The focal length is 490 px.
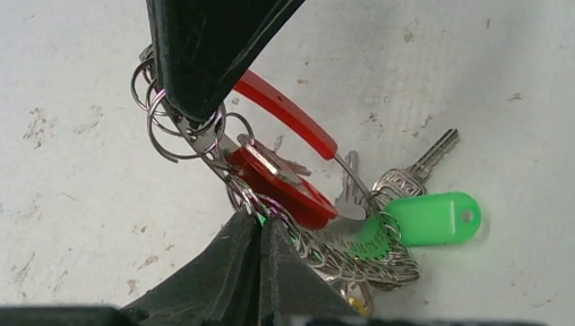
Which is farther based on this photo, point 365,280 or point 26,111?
point 26,111

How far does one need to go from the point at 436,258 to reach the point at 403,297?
0.023 m

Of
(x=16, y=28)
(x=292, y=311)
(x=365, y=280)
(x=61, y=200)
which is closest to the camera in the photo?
(x=292, y=311)

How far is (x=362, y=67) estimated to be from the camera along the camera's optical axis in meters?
0.284

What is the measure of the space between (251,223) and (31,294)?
22.0 cm

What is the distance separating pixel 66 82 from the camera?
1.198 ft

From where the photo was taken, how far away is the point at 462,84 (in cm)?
25.9

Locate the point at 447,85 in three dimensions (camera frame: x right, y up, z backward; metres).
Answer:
(0.085, 0.041, -0.261)

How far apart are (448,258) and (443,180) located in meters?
0.039

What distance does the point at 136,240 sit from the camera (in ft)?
0.921

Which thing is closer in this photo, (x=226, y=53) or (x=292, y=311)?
(x=292, y=311)

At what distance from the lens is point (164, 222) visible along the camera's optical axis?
0.919 ft

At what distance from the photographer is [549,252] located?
21.0 cm

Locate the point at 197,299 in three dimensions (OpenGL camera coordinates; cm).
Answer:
(-1.5, -2.3, -8.2)

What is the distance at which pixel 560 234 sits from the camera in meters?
0.212

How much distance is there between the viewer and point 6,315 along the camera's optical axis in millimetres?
33

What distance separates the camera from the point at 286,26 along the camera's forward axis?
0.316 metres

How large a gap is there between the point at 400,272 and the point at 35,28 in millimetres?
364

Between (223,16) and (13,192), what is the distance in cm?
27.5

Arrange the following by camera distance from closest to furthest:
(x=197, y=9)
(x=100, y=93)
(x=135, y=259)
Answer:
(x=197, y=9) < (x=135, y=259) < (x=100, y=93)

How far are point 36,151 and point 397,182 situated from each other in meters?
0.252

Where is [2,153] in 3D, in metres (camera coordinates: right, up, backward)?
(-0.209, 0.007, -0.353)

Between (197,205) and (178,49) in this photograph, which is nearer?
(178,49)
